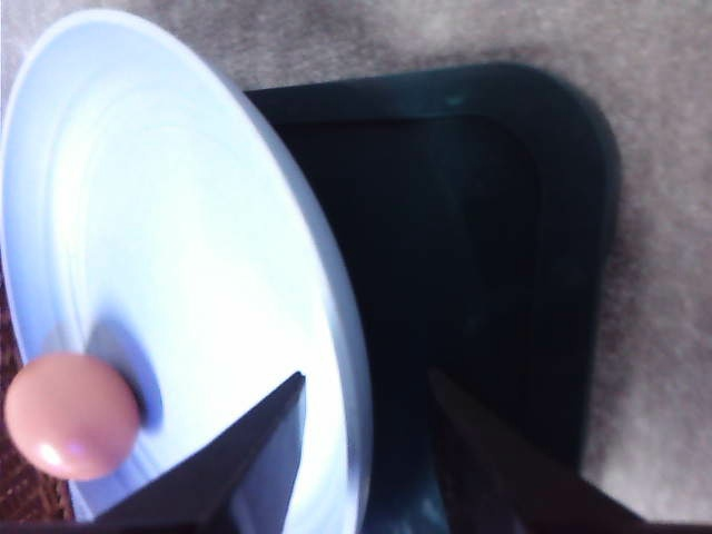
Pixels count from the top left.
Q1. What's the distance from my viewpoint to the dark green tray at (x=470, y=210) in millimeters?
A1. Roughly 110 mm

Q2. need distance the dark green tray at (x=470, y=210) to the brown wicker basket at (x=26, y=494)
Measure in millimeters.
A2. Roughly 310 mm

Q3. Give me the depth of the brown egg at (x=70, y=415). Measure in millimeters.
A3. Roughly 193 mm

